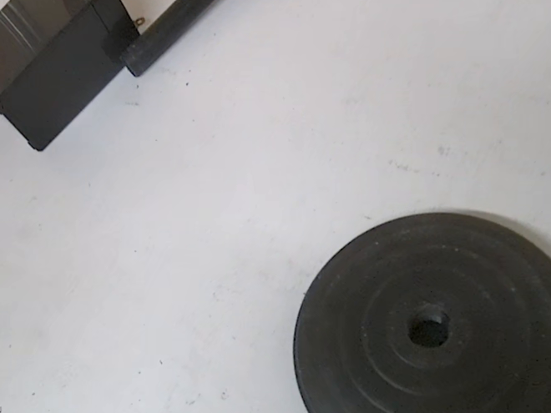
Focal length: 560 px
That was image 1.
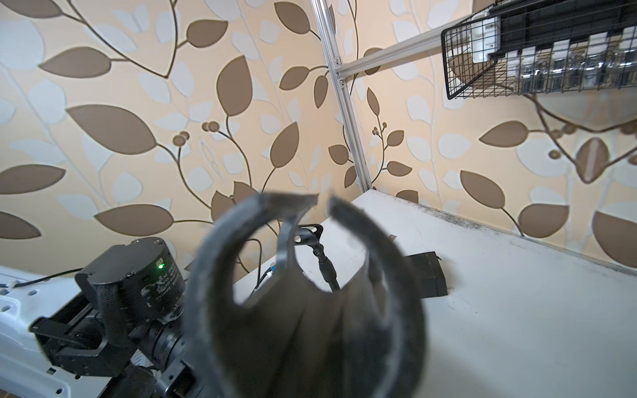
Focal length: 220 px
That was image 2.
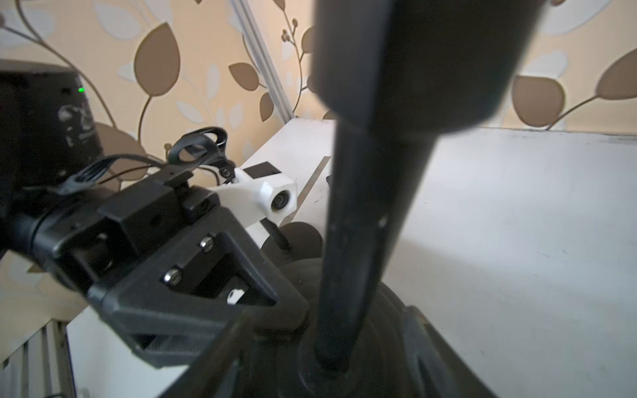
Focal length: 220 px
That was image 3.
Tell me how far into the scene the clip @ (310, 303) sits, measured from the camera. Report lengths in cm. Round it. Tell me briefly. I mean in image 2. In camera coordinates, the clip @ (310, 303) has a depth of 9cm.
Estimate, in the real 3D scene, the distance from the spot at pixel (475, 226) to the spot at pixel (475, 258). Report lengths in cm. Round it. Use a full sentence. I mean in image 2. Between the spot at pixel (475, 226) and the spot at pixel (475, 258), the distance is 10cm.
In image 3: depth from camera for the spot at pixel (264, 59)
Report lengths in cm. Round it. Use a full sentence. The distance from the camera to the spot at pixel (264, 59) is 66cm.
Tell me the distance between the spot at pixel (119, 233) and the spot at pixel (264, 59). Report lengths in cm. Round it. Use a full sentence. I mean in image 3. The segment joining the spot at pixel (119, 233) and the spot at pixel (264, 59) has a length of 67cm.
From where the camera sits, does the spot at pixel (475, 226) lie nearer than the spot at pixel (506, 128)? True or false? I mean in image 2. false
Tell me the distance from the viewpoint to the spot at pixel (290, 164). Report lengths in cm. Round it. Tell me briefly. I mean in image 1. The spot at pixel (290, 164) sits 31cm from the camera.
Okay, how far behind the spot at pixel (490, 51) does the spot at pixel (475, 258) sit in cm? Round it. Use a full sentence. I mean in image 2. Measured from the camera, the spot at pixel (475, 258) sits behind the spot at pixel (490, 51) by 19cm.
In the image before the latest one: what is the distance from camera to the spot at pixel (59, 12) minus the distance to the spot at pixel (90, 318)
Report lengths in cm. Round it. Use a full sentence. The front-to-back separation from the spot at pixel (90, 318) back to the spot at pixel (59, 12) is 22cm.
